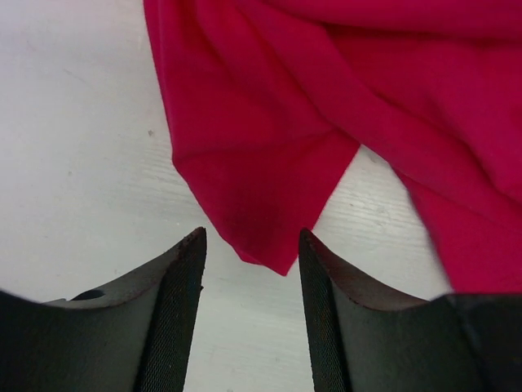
Where does the red fabric at [276, 86] sit laterally compared with the fingertips? Answer in mm. No need to be exact. 13 mm right
how far do the fingers have to go forward to get to the red fabric at [276, 86]
Answer in mm. No need to be exact. 42 mm
